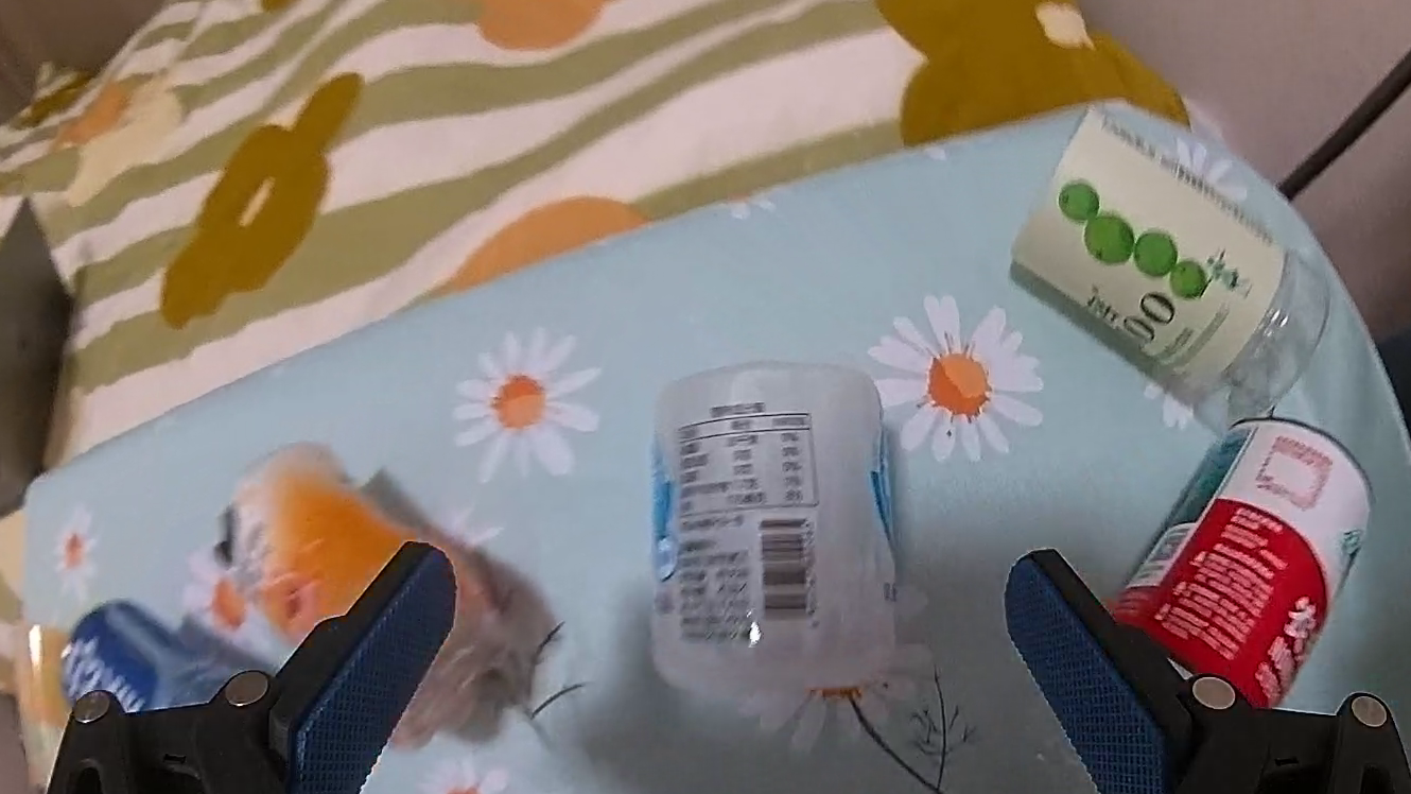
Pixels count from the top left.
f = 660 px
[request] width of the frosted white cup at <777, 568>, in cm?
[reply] 5.5 centimetres
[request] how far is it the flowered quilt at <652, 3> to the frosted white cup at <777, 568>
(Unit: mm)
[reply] 587 millimetres
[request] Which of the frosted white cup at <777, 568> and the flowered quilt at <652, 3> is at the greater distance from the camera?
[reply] the flowered quilt
